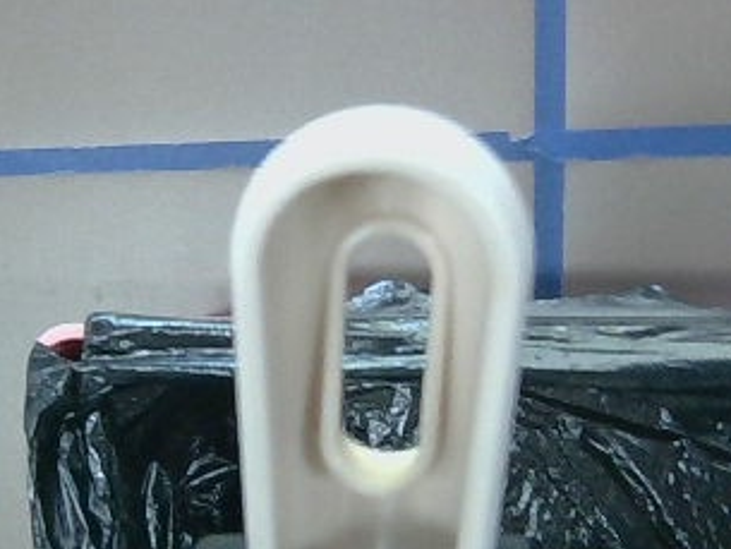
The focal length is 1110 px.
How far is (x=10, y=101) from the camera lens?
393 mm

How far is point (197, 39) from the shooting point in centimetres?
38.1

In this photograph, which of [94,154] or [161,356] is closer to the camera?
[161,356]

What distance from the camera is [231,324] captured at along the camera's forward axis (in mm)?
303

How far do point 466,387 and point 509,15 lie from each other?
25.8 centimetres

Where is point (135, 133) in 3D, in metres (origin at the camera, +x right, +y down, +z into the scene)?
(-0.080, -0.049, 0.386)

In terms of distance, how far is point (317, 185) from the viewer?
0.12 metres

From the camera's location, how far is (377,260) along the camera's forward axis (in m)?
0.36

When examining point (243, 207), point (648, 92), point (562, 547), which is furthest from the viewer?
point (648, 92)

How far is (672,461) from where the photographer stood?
0.32 m

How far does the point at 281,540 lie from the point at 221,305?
25.5 centimetres

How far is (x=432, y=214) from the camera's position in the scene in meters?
0.12

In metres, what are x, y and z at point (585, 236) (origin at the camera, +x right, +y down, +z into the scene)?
(0.070, -0.012, 0.362)

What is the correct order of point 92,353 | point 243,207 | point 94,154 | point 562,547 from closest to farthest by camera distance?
point 243,207 → point 92,353 → point 562,547 → point 94,154

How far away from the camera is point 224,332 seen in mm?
301

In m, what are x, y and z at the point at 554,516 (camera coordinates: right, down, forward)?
(0.056, 0.071, 0.327)

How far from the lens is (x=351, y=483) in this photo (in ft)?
0.45

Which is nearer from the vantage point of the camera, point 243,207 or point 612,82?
point 243,207

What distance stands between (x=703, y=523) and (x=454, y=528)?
0.677ft

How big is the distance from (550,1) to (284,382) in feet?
0.87

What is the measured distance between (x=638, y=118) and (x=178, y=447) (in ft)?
0.57

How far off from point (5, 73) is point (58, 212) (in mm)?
53
